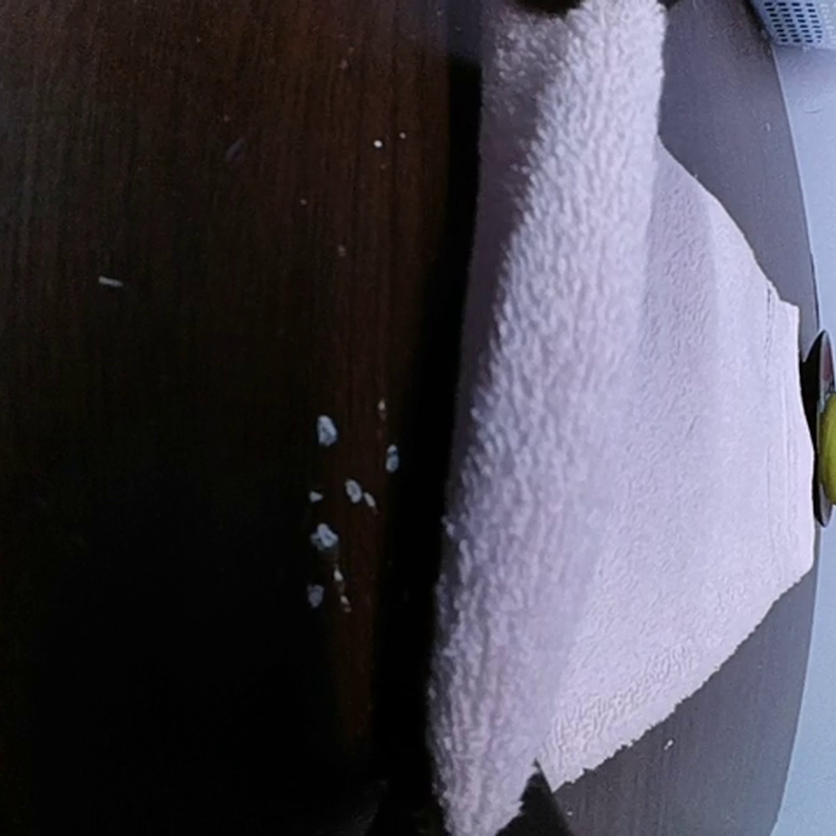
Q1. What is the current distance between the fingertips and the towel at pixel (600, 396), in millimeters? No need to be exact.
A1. around 62 mm

